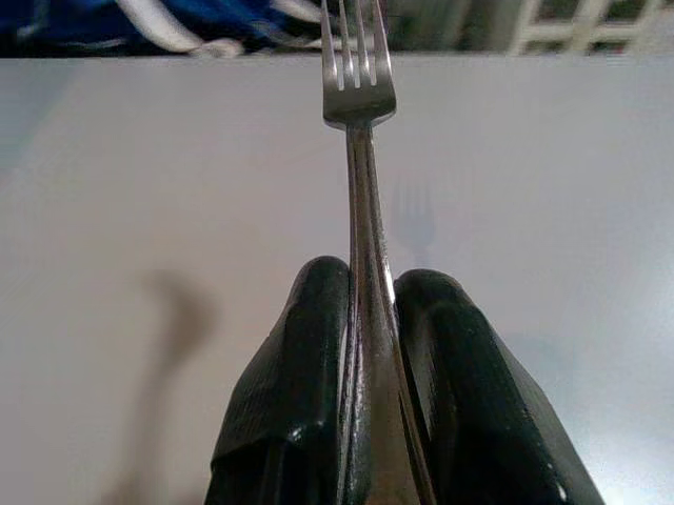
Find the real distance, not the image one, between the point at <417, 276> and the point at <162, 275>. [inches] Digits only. 6.8
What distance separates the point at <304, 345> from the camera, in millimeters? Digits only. 68
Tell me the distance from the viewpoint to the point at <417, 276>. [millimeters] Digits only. 88
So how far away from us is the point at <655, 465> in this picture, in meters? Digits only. 0.163
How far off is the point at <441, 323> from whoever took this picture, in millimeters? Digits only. 72
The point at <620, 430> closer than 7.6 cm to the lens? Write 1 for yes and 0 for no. 0
